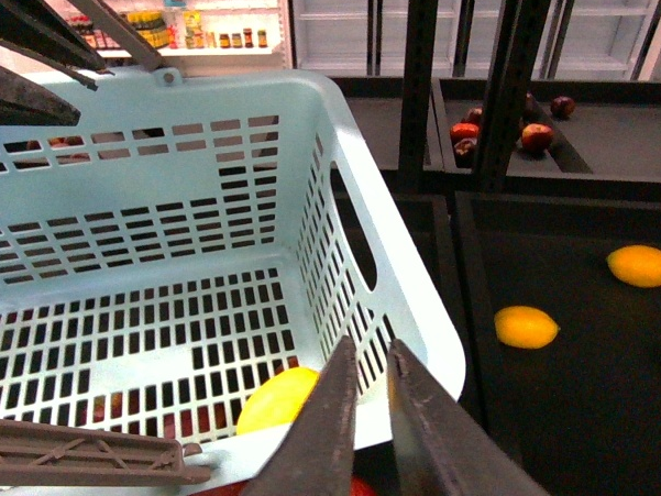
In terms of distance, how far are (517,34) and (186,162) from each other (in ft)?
1.884

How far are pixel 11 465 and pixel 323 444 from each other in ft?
0.392

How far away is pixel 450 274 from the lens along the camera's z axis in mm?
648

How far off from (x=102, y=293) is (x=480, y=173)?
2.196 ft

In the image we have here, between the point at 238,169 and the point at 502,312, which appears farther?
the point at 502,312

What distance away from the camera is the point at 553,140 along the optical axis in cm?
111.0

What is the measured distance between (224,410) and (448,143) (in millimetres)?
829

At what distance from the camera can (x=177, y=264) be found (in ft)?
1.417

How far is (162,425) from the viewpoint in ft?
1.143

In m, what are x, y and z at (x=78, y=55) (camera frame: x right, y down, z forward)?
(-0.115, -0.088, 0.201)

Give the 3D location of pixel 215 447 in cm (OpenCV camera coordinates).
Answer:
(-4.9, 8.4, 18.2)

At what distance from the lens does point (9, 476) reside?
0.422ft

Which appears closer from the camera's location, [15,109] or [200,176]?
[15,109]

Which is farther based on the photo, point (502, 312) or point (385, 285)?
point (502, 312)

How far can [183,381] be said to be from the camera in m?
0.379

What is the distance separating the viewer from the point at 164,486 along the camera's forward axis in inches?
6.69

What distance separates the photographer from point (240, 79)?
1.092 ft
